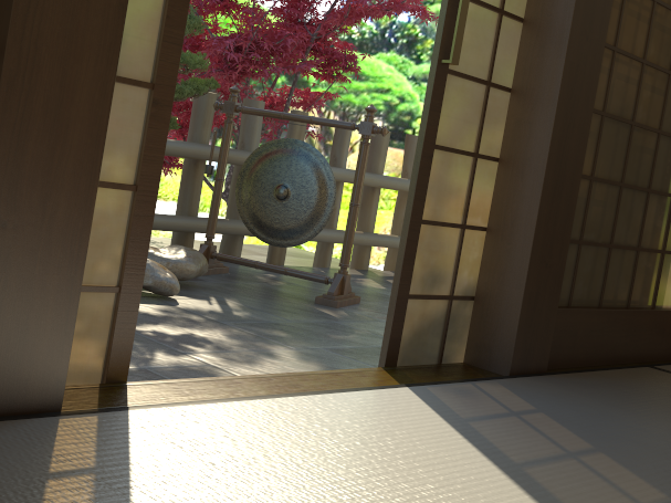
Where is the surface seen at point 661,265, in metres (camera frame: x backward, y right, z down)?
(-4.40, 1.43, 0.06)

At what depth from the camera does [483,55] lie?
3325mm

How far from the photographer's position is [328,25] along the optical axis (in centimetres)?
710

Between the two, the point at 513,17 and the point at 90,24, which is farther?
the point at 513,17

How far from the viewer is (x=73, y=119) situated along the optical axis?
1956 mm

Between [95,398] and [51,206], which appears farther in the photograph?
[95,398]

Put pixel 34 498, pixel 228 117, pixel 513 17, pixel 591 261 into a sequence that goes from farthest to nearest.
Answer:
pixel 228 117
pixel 591 261
pixel 513 17
pixel 34 498

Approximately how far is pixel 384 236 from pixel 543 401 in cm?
410

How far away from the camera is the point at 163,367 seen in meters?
3.08

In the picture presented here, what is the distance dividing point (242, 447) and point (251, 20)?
5.17m

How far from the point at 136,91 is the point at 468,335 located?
66.8 inches

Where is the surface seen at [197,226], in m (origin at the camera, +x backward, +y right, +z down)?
(-5.77, -0.82, -0.15)

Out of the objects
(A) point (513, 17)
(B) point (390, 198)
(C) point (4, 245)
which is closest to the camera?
(C) point (4, 245)

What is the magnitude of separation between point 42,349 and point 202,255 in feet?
9.43

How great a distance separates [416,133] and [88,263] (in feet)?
27.5

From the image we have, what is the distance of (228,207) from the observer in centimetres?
618

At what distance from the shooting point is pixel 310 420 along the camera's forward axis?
2.35 m

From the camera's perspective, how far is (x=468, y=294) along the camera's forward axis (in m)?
3.52

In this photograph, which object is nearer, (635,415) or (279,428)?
(279,428)

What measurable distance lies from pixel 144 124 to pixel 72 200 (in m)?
0.41

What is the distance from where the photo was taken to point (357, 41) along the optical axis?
33.3 feet

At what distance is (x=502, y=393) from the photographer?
309cm

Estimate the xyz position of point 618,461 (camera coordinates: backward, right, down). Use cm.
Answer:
(-251, 70, 52)
